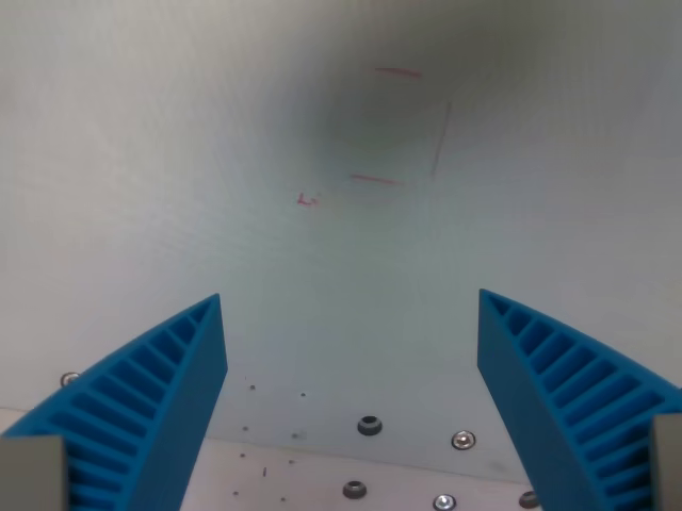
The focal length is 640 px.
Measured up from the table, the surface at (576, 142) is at 0 in.
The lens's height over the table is 15 in.
